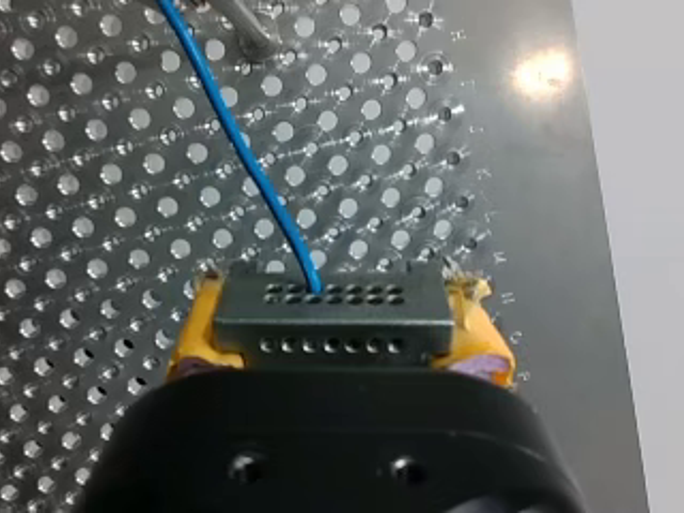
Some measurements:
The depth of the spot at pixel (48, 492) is 12.7in.
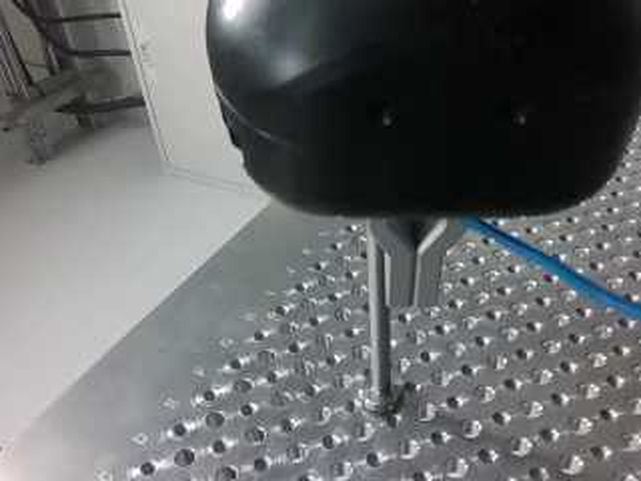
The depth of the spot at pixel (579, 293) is 12.2in.
